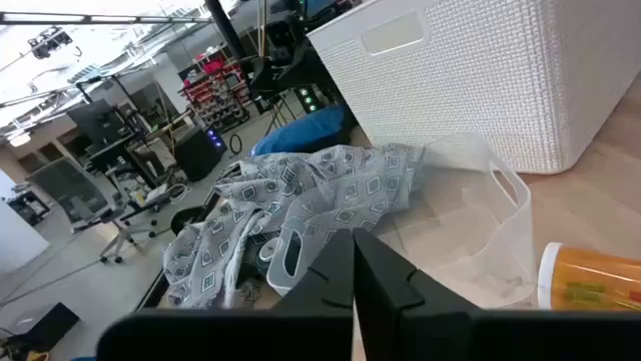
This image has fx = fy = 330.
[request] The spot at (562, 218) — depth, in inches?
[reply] That's 10.8 inches.
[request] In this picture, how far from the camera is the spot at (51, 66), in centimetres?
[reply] 495.3 centimetres or so.
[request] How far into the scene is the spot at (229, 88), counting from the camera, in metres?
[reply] The depth is 5.504 metres.
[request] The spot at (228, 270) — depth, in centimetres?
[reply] Depth: 36.6 centimetres.
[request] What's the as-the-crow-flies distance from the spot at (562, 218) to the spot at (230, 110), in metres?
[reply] Best guess: 5.803 metres.
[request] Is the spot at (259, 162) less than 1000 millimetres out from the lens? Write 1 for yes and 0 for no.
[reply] 1
